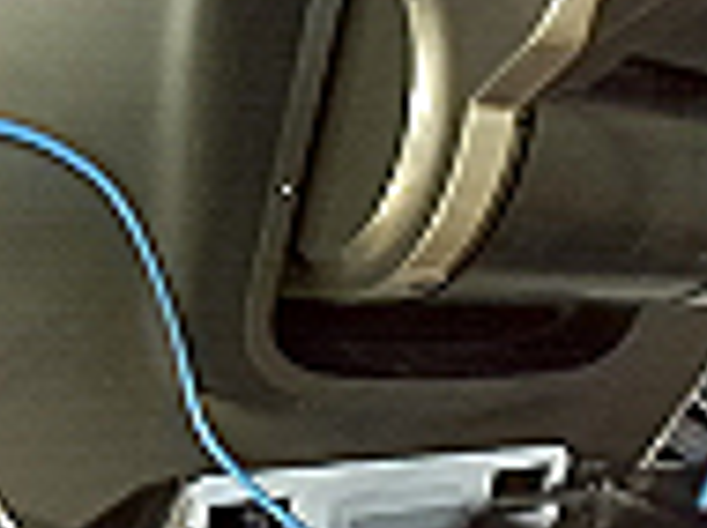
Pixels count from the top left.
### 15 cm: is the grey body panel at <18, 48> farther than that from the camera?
Yes

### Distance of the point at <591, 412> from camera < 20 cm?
No

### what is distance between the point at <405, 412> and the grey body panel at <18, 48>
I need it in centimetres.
21.8 cm

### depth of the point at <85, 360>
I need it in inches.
9.0 in

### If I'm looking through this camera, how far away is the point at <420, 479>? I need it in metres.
0.330 m

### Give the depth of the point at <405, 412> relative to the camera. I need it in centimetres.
30.9 cm

